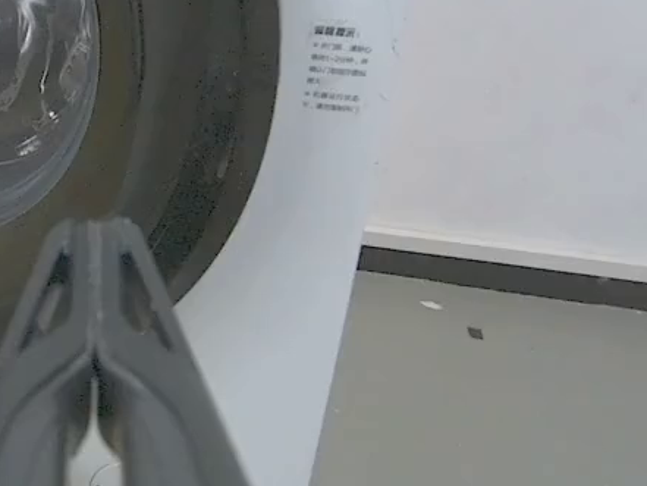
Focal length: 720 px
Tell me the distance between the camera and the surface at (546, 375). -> About 973 mm
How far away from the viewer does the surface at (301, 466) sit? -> About 556 mm
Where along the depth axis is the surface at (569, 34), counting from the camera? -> About 903 mm
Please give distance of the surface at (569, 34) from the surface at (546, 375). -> About 392 mm
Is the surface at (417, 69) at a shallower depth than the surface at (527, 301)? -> Yep
